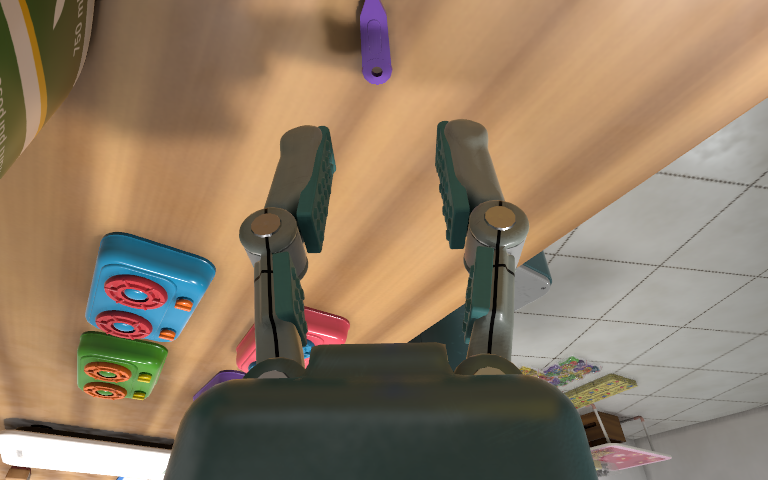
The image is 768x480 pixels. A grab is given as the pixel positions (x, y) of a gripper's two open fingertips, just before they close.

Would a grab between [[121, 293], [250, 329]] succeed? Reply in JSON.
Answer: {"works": false, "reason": "finger_hits_object"}

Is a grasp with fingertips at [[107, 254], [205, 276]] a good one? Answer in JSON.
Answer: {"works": false, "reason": "too_narrow"}

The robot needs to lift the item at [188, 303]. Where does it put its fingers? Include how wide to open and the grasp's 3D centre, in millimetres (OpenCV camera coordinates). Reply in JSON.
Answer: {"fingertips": [[74, 269], [212, 308]], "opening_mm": 78, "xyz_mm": [-141, 30, 260]}

